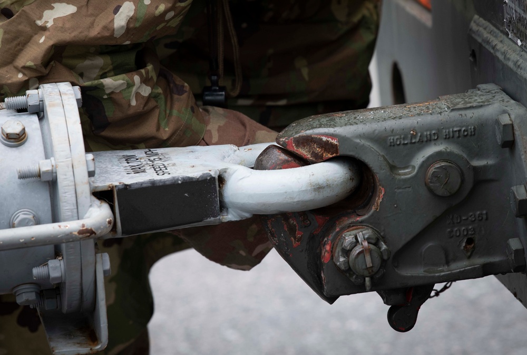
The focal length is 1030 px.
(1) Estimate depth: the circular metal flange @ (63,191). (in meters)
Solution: around 0.865m
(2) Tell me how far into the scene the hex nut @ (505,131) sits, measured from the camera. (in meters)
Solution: around 0.946m
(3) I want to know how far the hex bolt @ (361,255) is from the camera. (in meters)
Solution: around 0.944m
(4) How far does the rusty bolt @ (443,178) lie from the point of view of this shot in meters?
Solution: around 0.948m
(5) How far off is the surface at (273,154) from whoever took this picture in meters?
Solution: around 0.972m
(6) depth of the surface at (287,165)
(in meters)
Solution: around 0.961m
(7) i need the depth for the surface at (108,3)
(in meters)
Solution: around 0.968m
